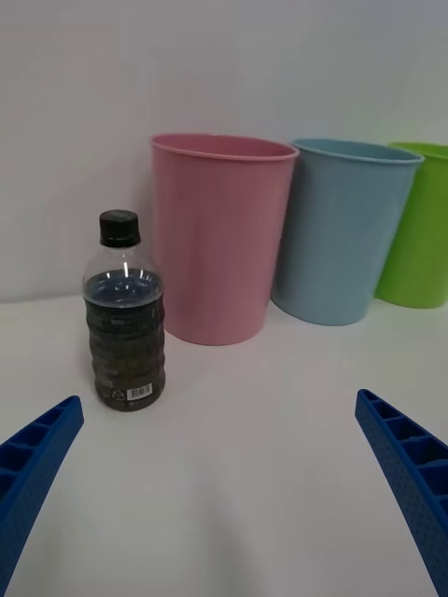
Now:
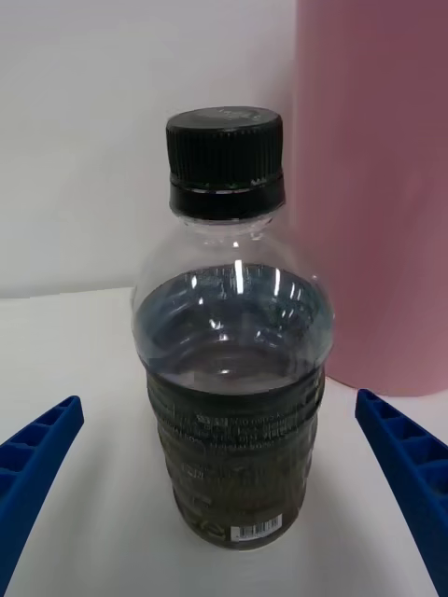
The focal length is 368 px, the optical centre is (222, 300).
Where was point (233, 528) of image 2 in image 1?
[128, 391]
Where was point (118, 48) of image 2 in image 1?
[52, 154]
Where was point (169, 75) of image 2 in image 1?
[83, 170]
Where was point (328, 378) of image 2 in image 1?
[182, 340]
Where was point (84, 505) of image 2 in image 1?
[44, 404]
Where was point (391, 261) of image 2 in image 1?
[200, 270]
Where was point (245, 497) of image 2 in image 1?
[133, 367]
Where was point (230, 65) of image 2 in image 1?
[120, 167]
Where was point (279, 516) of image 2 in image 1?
[150, 384]
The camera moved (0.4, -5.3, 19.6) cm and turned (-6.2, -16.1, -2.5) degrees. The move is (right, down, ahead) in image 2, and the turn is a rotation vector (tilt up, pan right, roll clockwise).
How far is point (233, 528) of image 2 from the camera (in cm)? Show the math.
Match in image 1: (128, 391)
Lens distortion: small
Corrected for the turn = (128, 391) rotated by (6.2, 16.1, 2.5) degrees = (231, 346)
Shift in y = 346 - 528 = -182 px
Pixels from centre = 346 - 300 = 46 px
Depth = (focal length * move down - pixels from centre * move ahead) / shift = (368 * (-5.3) - 46 * 19.6) / (-182) = (-1950.4 - 901.6) / (-182) = -2852 / (-182) = 15.7 cm
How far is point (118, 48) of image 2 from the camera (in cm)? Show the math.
Match in image 1: (52, 154)
Lens distortion: small
Corrected for the turn = (52, 154) rotated by (6.2, 16.1, 2.5) degrees = (168, 115)
Shift in y = 115 - 48 = 67 px
Pixels from centre = 115 - 300 = -185 px
Depth = (focal length * move down - pixels from centre * move ahead) / shift = (368 * (-5.3) - (-185) * 19.6) / 67 = (-1950.4 - (-3626)) / 67 = 1675.6 / 67 = 25.0 cm
